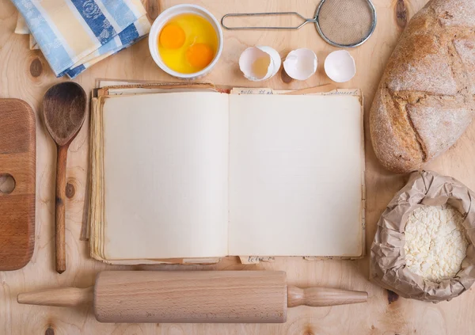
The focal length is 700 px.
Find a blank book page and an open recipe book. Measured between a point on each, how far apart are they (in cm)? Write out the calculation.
Blank book page: pixel (165, 175), depth ≈ 86.9 cm
Open recipe book: pixel (226, 175), depth ≈ 88.0 cm
Difference in the image plane ≈ 7.5 cm
Depth difference = 88.0 − 86.9 = 1.1 cm
Total distance = √(difference in the image plane² + depth difference²) = √(7.5² + 1.1²) = 7.6 cm
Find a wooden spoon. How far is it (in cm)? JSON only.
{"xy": [63, 134], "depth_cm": 88.4}
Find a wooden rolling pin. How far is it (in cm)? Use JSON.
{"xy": [193, 297], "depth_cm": 84.2}
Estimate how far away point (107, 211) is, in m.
0.883
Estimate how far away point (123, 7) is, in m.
0.883
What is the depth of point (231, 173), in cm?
88.5
